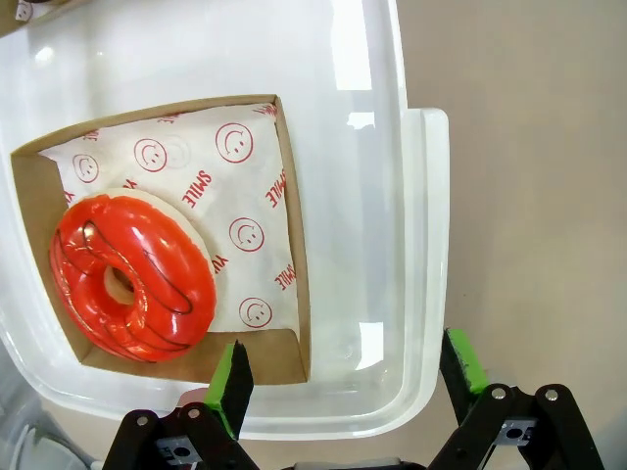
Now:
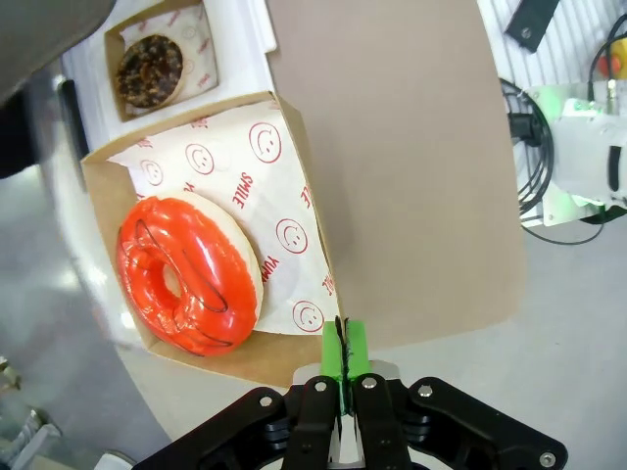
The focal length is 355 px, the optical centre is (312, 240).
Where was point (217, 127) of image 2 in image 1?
moved
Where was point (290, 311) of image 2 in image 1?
moved
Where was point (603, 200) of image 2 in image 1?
out of view
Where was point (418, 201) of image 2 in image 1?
[590, 285]
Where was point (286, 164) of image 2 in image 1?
moved
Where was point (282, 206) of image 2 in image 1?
moved
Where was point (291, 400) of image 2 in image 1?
on the gripper
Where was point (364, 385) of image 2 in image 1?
on the gripper
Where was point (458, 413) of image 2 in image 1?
on the gripper
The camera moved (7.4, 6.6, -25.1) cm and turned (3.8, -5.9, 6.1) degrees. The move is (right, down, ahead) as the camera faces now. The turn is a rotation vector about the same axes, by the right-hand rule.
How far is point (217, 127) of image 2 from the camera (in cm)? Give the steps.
Match in image 1: it moved, so can't triangulate
Depth: about 15.5 cm
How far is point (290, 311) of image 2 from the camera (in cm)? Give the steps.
Match in image 1: it moved, so can't triangulate
Depth: about 18.4 cm
